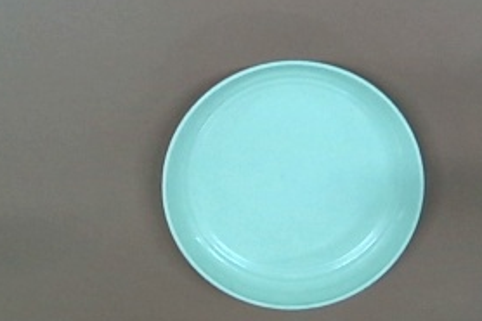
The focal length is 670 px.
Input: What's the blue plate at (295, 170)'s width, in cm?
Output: 20
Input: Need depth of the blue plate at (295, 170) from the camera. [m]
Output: 0.53
